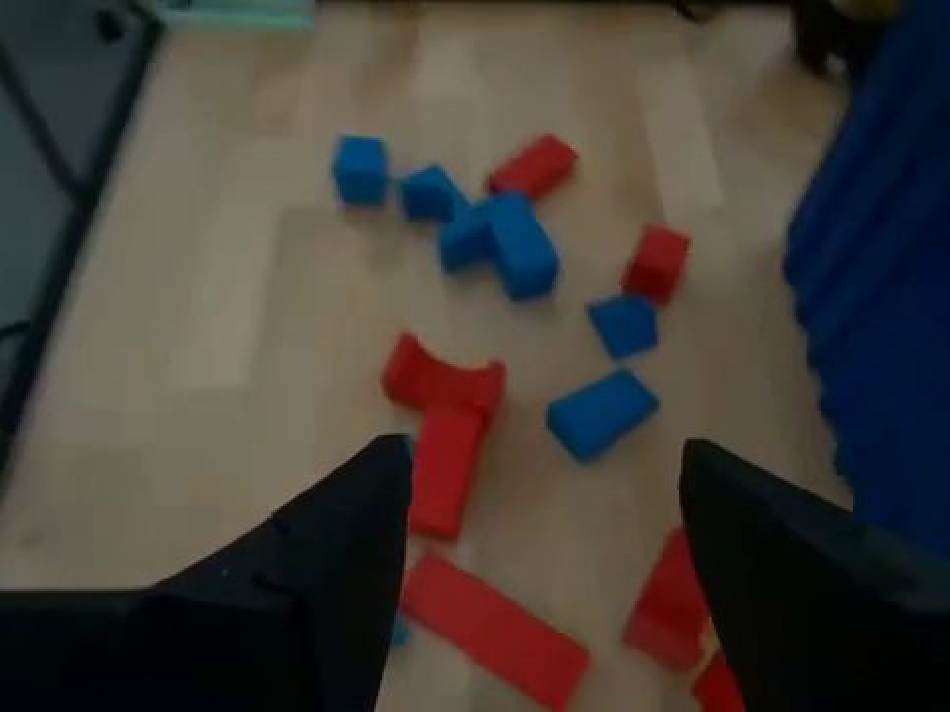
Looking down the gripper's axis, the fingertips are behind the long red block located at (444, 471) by 6.9 in.
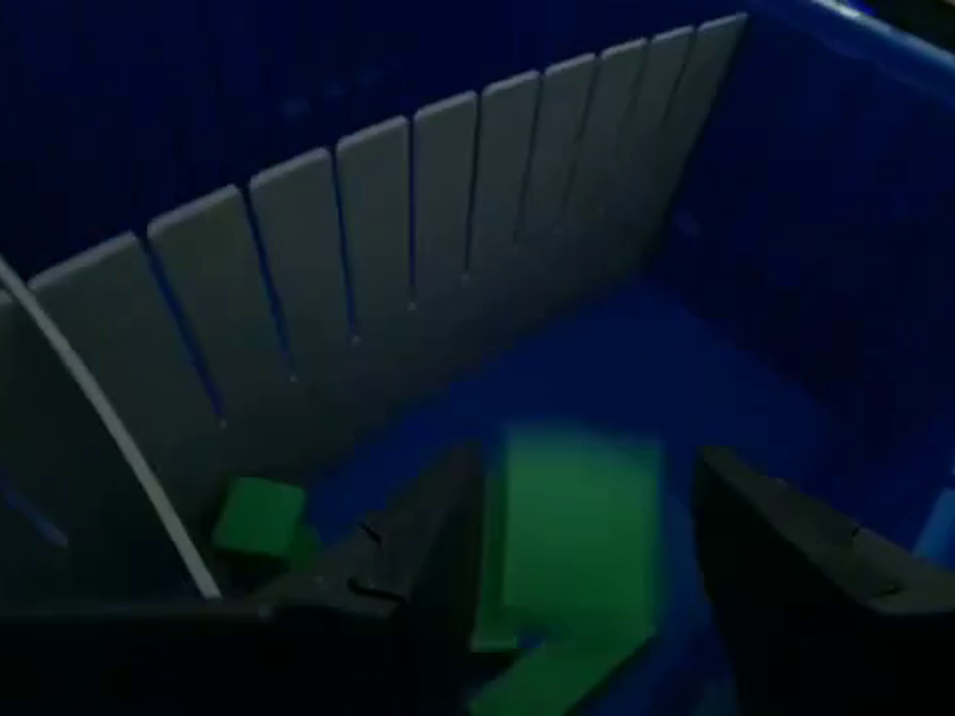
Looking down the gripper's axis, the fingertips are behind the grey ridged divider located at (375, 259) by 5.8 in.
